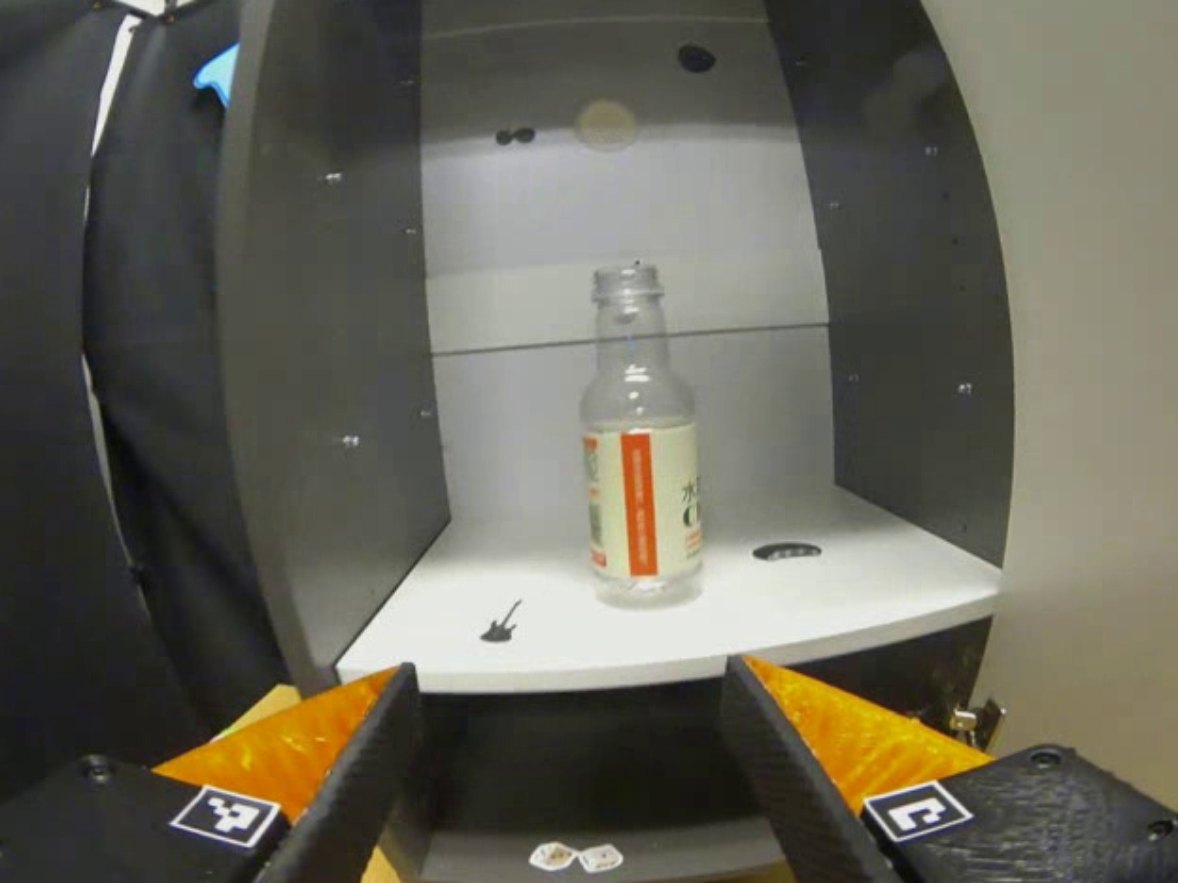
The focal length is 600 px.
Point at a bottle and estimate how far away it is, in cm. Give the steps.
Location: (635, 402)
Edge pixels: (581, 439), (696, 430)
Size in the image = sqrt((696 - 581)^2 + (439 - 430)^2) = 115 px
Actual size ≈ 5.6 cm
Distance = focal length * actual size / size in the image = 600 * 5.6 / 115 = 29.2 cm
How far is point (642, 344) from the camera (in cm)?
29.5
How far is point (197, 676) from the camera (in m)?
0.696
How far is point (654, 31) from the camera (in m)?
0.462
